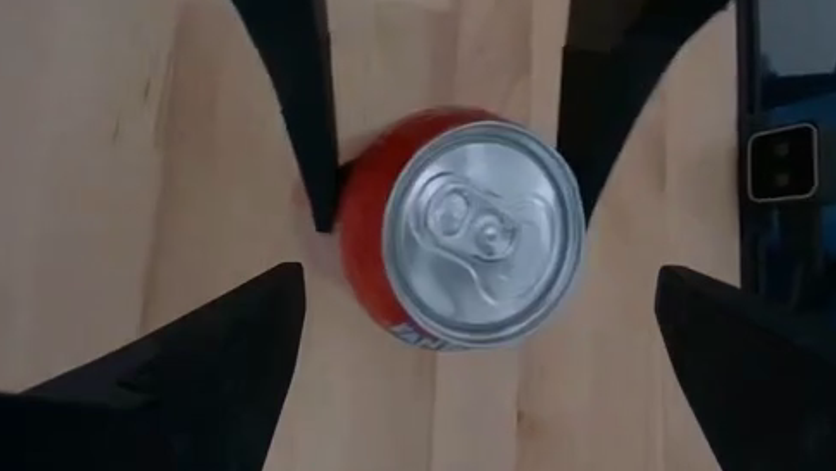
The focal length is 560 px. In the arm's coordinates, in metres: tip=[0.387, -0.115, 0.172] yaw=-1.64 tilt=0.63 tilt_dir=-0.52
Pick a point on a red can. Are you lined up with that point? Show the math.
Red can: at (461, 200)
Spot straight below the gripper: (457, 300)
Gap right in the image ≈ -0.001 m
Gap up in the image ≈ 0.023 m
Image right, in the arm's axes = (cos(yaw), sin(yaw)) = (cos(-1.64), sin(-1.64)) = (-0.069, -0.998)
Image up, in the arm's axes = (-sin(yaw), cos(yaw)) = (0.998, -0.069)
Move = gap right × image right + gap up × image up = -0.001 × (-0.069, -0.998) + 0.023 × (0.998, -0.069) = (0.023, -0.001) m
Target = tip + move = (0.387, -0.115) + (0.023, -0.001) = (0.410, -0.116) m
Length of the move = √(0.023² + (-0.001)²) = 0.023 m
Lined up (within 0.02 m)? 0.023 ≥ 0.02, so no
